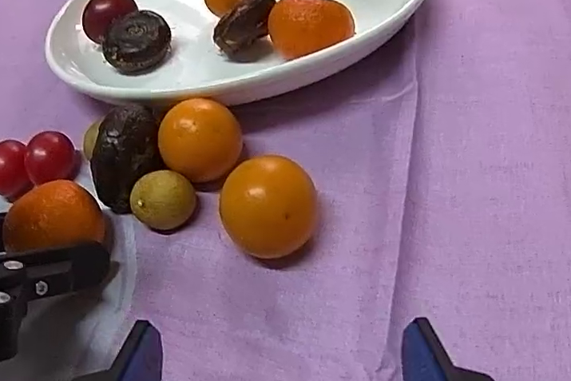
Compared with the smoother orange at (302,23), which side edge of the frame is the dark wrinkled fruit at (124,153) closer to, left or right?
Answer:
left
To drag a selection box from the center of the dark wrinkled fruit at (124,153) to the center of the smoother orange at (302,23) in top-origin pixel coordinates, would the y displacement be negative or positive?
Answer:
negative
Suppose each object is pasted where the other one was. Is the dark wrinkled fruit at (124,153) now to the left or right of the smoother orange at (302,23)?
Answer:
right
